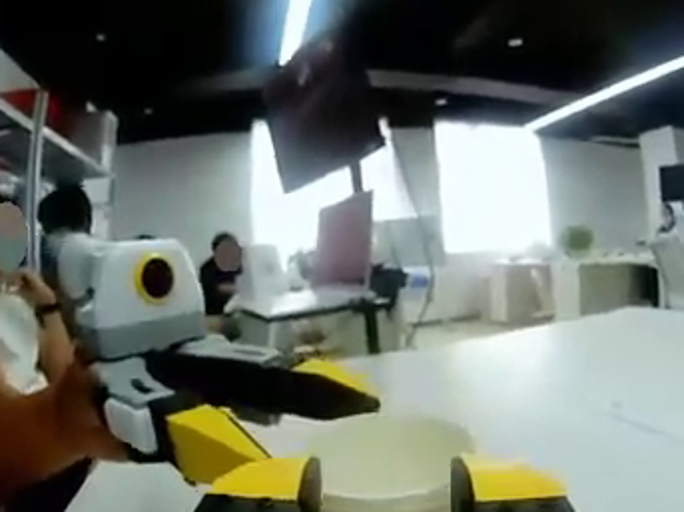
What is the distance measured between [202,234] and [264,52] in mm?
2249

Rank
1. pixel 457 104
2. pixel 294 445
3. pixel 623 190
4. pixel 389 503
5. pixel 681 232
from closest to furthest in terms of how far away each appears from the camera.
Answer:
pixel 389 503, pixel 294 445, pixel 681 232, pixel 457 104, pixel 623 190

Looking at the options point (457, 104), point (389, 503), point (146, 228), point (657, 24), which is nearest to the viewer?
point (389, 503)

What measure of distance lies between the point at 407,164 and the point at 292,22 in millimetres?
2949

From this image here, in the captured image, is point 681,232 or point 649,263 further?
point 649,263

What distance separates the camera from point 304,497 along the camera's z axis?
87mm

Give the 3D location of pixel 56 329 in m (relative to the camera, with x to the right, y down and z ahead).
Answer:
(-0.899, 0.220, 1.092)

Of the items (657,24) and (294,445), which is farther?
(657,24)

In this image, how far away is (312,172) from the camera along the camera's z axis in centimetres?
114.3

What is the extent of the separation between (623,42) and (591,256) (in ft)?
7.651

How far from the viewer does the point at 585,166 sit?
574.6 cm

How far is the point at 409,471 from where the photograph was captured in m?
0.131

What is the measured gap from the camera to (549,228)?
18.260 feet

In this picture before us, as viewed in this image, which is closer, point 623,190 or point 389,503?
point 389,503

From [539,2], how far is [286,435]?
3.535m

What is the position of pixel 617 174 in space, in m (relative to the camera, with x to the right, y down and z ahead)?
(4.474, -1.391, 5.804)

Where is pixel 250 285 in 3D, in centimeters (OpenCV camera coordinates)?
(-54.7, 17.5, 248.1)

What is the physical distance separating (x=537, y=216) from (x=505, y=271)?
1.473 m

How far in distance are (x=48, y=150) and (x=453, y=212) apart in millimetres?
4628

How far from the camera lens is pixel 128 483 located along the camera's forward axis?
34.4cm

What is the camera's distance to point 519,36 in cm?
326.5

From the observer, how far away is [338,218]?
113.9cm

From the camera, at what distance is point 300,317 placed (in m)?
0.876
